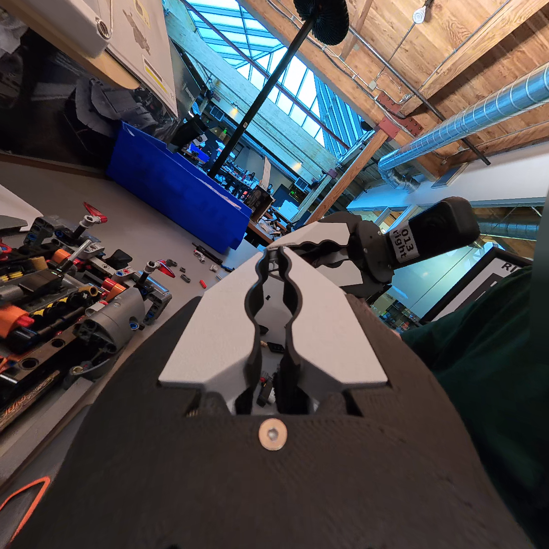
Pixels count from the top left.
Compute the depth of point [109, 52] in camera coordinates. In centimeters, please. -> 20.0cm
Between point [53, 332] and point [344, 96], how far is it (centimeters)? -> 481.9cm
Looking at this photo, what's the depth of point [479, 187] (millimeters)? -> 2897mm
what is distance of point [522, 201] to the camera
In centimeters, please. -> 224.8cm
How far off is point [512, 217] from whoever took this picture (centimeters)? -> 302.3cm
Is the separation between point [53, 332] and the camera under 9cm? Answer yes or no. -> no
